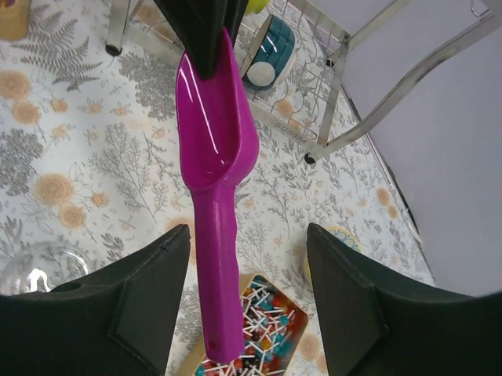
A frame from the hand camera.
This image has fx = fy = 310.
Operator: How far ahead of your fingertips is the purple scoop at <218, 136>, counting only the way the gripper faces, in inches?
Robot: 3.7 inches
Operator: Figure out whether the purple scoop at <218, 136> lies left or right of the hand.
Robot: left
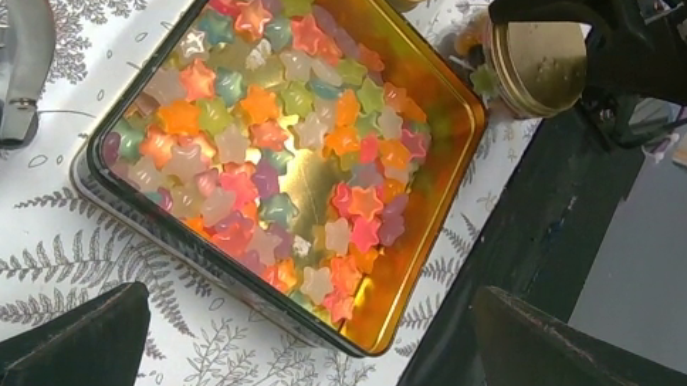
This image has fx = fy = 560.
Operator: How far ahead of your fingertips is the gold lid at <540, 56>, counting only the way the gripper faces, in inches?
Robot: 8.9 inches
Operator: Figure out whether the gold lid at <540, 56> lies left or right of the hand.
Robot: right
